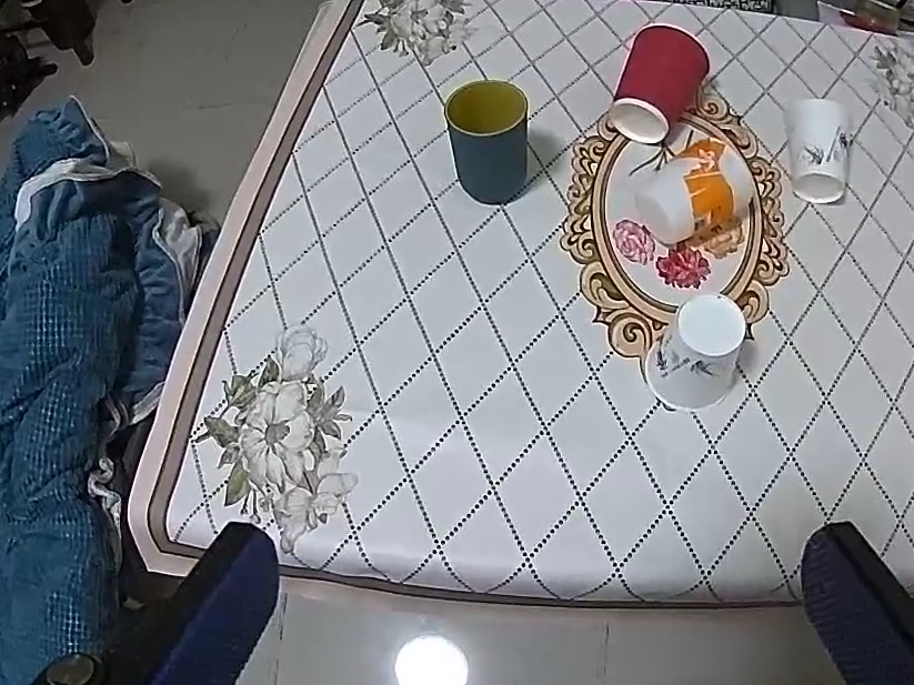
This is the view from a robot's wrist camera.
[request] After turning this image a quarter turn clockwise, is the dark green cup at (485, 112) below or above the red cup at (664, 72)? Answer in JSON.
[reply] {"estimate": "above"}
[request] The white cup at (689, 368) would end up on which side, left or right, if the picture were turned through 180°? Answer in JSON.
[reply] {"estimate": "left"}
[request] If the dark green cup at (485, 112) drifted to the right in the image and the white cup at (689, 368) didn't move, would the two get closer horizontally? Answer in JSON.
[reply] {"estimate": "yes"}
[request] Which half of a mirrored copy of this photo contains the red cup at (664, 72), right or left? Answer in JSON.
[reply] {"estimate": "left"}
